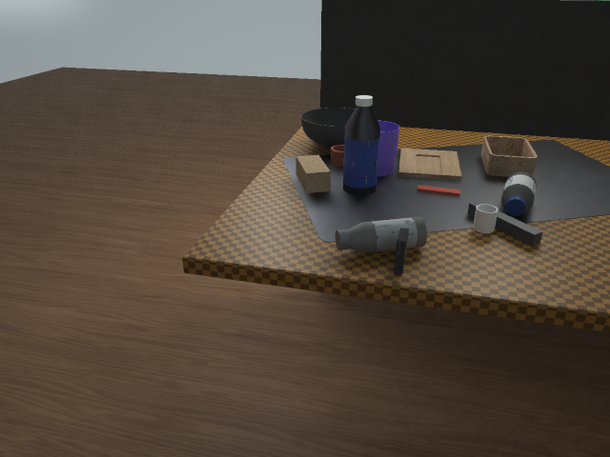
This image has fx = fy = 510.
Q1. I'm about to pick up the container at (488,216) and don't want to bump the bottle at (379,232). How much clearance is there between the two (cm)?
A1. 10.7

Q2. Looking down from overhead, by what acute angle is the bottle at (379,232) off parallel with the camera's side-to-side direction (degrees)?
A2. 12

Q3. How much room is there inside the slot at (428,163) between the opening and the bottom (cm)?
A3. 0.4

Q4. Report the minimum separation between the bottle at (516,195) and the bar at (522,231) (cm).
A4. 1.7

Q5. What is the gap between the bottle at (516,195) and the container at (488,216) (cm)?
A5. 3.7

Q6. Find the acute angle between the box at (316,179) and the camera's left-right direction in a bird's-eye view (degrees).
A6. 78

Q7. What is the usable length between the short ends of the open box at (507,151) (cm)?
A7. 13.0

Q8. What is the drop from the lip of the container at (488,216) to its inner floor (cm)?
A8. 3.1

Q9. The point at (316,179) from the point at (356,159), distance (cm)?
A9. 8.4

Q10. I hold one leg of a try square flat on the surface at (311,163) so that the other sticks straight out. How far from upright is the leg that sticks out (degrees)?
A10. 0

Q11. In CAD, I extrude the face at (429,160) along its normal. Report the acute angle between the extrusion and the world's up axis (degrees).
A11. 2

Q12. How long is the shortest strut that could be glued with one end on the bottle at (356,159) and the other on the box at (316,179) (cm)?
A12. 2.6

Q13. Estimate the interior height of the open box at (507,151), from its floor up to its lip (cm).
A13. 3.8

